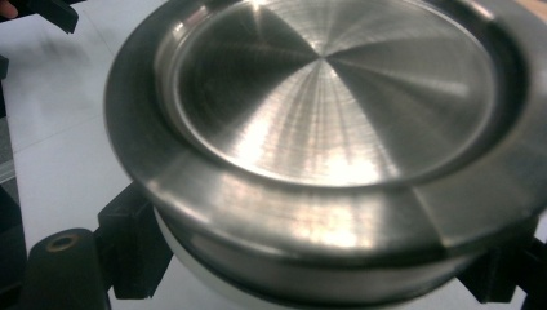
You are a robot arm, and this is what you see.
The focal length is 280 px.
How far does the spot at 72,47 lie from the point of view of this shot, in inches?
12.4
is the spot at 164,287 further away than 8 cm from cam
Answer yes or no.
yes
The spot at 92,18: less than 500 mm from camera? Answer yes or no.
yes
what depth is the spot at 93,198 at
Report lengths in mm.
197
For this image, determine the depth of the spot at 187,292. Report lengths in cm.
15.6
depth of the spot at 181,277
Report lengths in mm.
161
